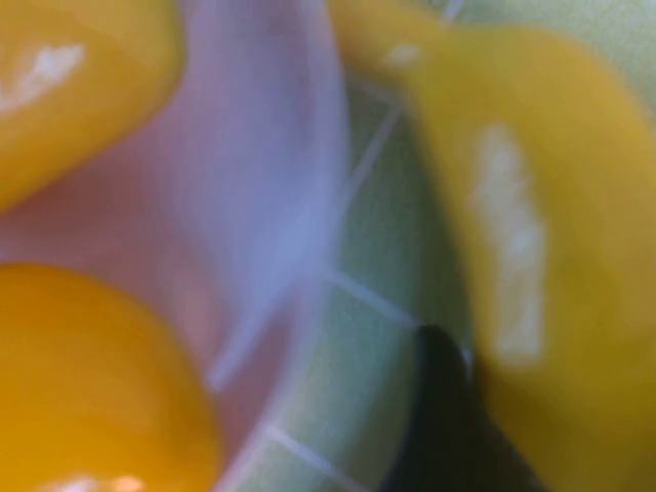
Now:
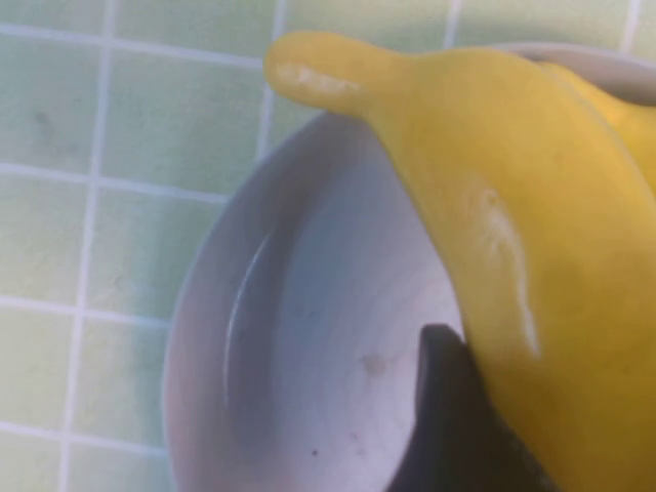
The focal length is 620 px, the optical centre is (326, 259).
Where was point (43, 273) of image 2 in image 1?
out of view
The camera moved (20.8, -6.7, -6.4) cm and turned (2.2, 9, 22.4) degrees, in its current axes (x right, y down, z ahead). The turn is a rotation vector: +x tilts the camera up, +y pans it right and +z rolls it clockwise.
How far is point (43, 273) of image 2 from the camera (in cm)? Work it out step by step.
Same point in image 1: out of view, so can't triangulate
Depth by eye ≈ 21.3 cm
